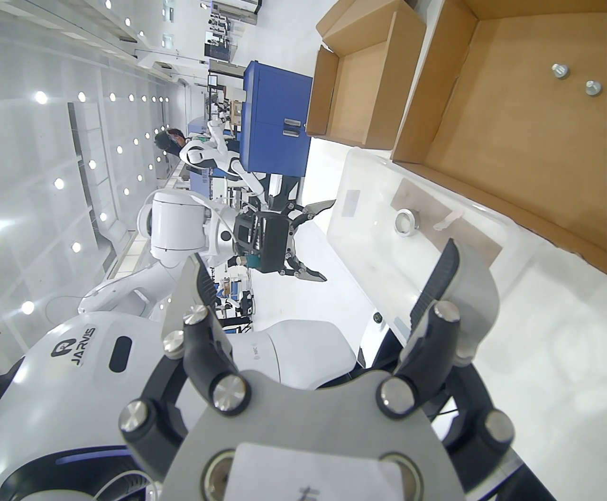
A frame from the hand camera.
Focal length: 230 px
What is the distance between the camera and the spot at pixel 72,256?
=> Maybe 146.7in.
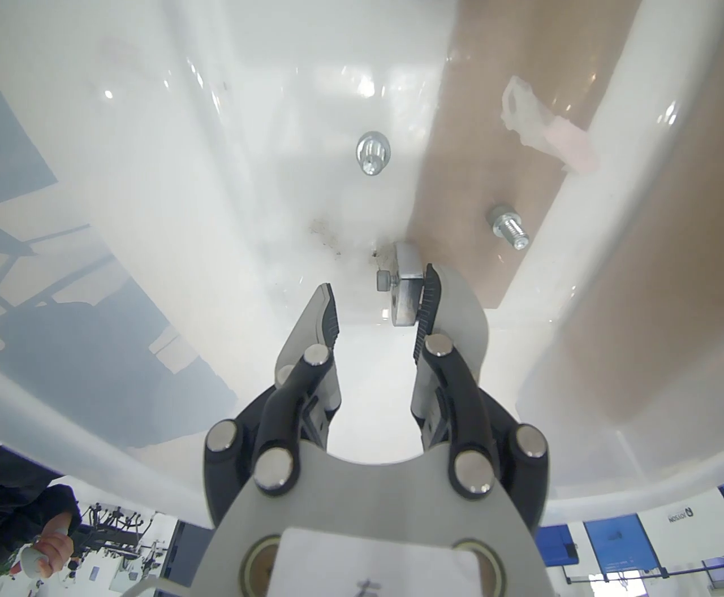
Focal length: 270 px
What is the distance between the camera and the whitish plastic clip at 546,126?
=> Maybe 3.9in.
